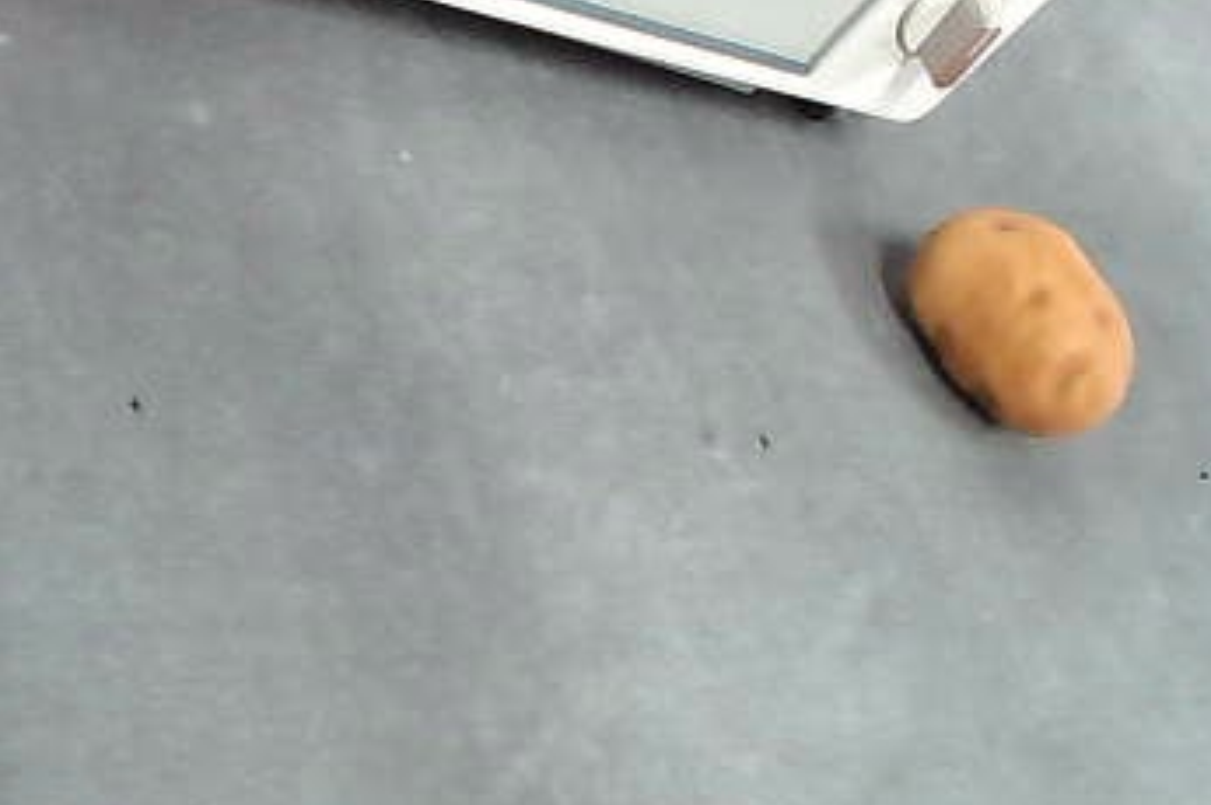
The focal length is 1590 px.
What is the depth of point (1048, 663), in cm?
55.6
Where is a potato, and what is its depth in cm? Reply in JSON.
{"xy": [1020, 316], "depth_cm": 56.1}
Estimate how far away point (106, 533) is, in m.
0.382
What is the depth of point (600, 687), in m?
0.443
